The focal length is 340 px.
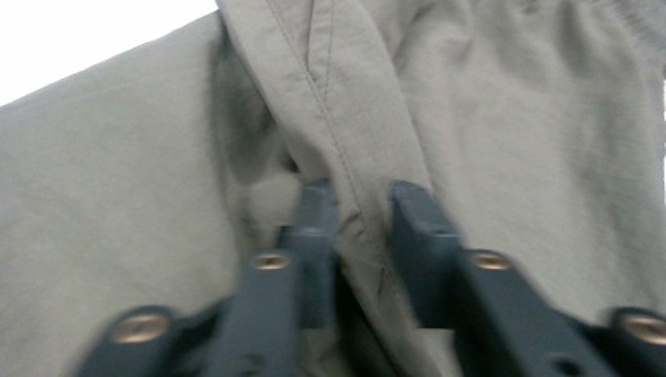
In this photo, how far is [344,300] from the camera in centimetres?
12.5

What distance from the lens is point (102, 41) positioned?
0.15 m

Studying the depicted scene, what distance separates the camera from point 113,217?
113mm

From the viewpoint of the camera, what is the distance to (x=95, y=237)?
106 mm

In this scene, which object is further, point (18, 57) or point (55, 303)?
point (18, 57)

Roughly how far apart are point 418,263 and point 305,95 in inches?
3.07

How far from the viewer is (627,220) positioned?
6.85 inches

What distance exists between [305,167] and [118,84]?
0.285 feet

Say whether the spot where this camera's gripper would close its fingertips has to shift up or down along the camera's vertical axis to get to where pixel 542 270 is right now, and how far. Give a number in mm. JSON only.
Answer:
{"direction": "down", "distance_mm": 35}

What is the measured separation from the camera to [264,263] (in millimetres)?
72

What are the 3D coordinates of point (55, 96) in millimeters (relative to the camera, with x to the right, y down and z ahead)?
(-105, -35, 128)

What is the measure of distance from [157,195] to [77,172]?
0.086 ft

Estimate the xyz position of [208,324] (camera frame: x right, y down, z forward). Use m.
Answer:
(-0.023, 0.025, 0.063)

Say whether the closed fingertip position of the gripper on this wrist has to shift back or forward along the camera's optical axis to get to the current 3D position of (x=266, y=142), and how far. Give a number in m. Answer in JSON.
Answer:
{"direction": "forward", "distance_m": 0.041}

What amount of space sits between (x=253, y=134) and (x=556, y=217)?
0.16 meters

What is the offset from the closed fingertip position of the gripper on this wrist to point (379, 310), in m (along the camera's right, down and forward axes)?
(0.007, 0.034, 0.001)

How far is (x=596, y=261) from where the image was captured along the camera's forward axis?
17.4cm

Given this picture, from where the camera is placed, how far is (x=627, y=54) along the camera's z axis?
0.20 meters

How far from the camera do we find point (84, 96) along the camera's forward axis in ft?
0.44

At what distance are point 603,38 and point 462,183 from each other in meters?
0.14

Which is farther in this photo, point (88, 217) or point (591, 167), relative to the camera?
point (591, 167)

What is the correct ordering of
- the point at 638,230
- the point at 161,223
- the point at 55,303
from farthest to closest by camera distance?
the point at 638,230 → the point at 161,223 → the point at 55,303

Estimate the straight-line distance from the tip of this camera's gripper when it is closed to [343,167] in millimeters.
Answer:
18

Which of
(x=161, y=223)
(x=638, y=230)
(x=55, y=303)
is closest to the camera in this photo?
(x=55, y=303)

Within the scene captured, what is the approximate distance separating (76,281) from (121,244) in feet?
0.05

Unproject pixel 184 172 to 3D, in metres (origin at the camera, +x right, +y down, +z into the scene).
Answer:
(-0.058, -0.006, 0.133)

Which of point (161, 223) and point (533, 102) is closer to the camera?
point (161, 223)
